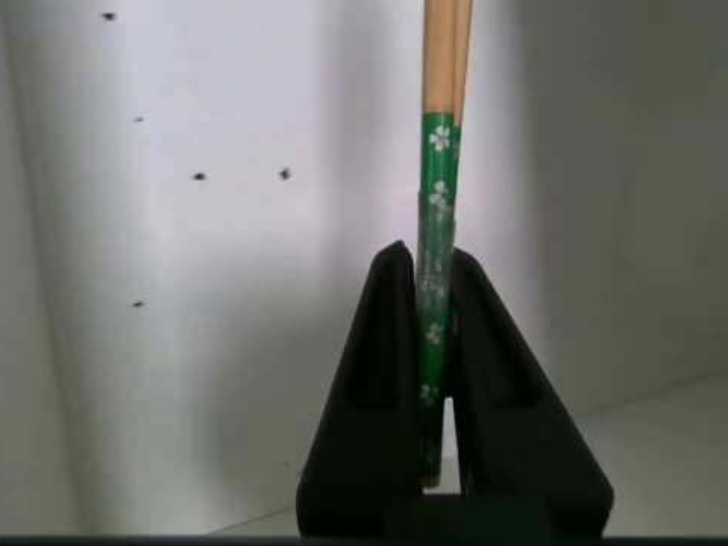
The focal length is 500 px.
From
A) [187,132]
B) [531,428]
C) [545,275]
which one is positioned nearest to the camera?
[531,428]

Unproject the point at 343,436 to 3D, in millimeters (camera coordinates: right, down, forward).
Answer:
(-3, 24, 74)

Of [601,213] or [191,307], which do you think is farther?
[601,213]

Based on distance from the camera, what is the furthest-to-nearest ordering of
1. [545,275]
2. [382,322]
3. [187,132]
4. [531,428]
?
1. [545,275]
2. [187,132]
3. [382,322]
4. [531,428]

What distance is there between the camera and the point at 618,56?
10.16 inches

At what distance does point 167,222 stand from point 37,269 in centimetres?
4.7

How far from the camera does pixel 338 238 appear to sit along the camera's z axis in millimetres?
208

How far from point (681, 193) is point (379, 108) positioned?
18.2 cm

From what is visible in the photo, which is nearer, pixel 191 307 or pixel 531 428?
pixel 531 428

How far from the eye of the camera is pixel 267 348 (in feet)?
0.66

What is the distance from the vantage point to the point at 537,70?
0.24 meters

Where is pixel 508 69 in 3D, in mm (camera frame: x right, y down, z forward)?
(71, -99, 237)

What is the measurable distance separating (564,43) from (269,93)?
6.13 inches

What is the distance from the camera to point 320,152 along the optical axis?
0.21 meters

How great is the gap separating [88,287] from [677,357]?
29.2 centimetres

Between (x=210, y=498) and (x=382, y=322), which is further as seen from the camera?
(x=210, y=498)

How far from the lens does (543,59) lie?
0.799 ft

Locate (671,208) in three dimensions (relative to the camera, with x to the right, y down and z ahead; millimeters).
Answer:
(172, -36, 267)

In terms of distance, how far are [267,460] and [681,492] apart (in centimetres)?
16.8

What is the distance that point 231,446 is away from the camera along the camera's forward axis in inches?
7.73

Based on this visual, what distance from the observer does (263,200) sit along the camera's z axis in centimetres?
19.9

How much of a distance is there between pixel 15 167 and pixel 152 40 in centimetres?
6.7

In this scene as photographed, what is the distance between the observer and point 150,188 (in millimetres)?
188
